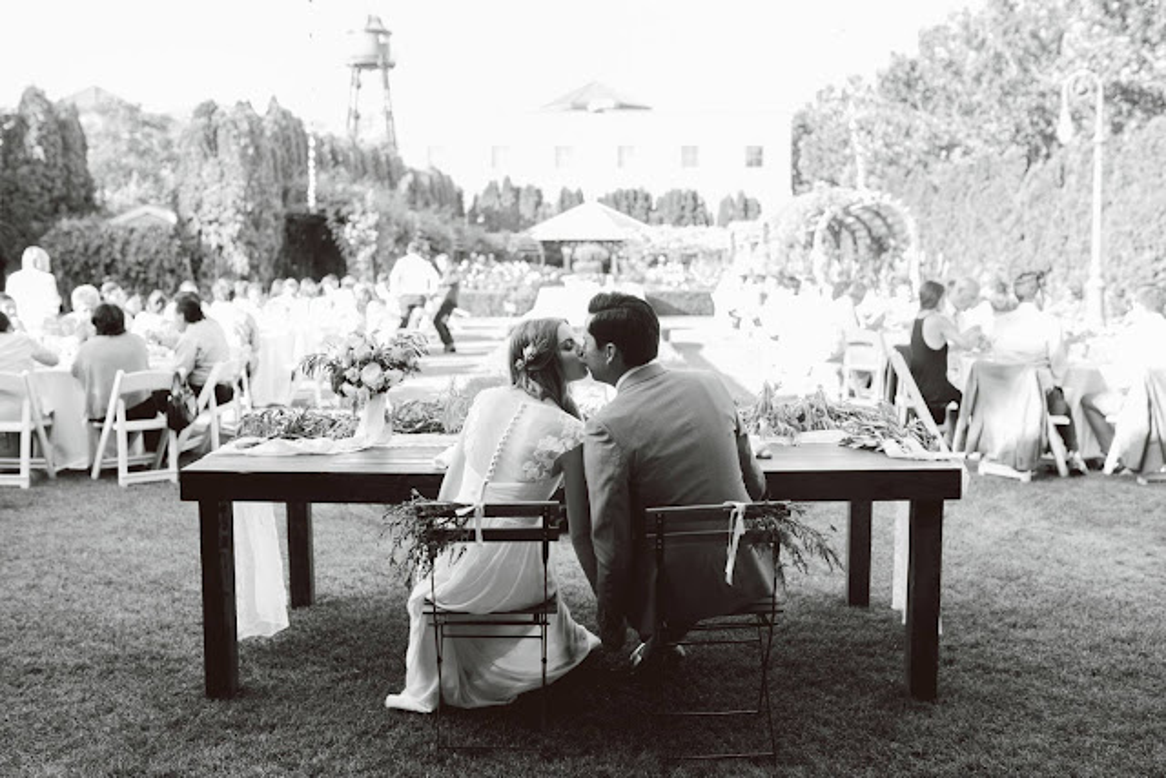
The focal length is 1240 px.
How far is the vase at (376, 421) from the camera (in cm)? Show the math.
Edge pixels: (373, 395), (373, 446)
Physical size ≈ 18.9 cm
Size in pixels = 446 - 395 = 51 px
Distance = focal length * physical size / size in pixels = 1240 * 18.9 / 51 = 459.5 cm
